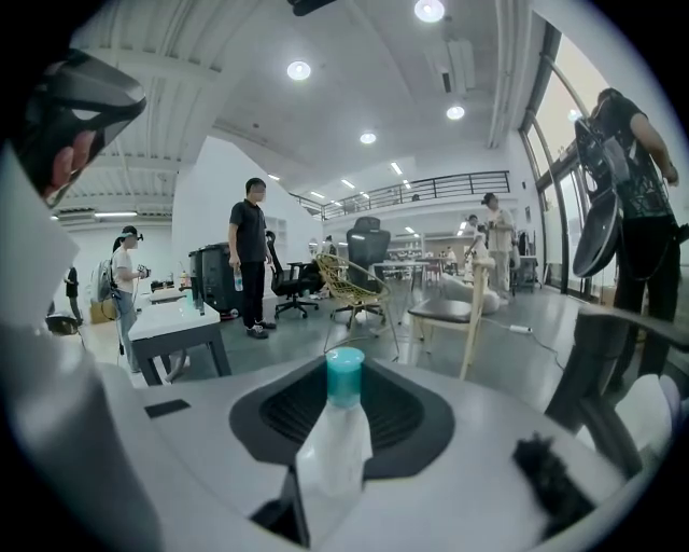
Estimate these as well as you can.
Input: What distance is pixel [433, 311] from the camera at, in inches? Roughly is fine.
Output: 29 inches
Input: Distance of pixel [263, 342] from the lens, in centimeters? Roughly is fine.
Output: 145 centimeters
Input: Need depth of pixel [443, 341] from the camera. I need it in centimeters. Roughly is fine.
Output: 115 centimeters
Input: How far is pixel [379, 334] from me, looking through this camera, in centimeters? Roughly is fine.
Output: 143 centimeters
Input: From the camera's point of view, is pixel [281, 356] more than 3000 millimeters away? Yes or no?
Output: No
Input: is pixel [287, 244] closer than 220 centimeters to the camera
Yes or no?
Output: No
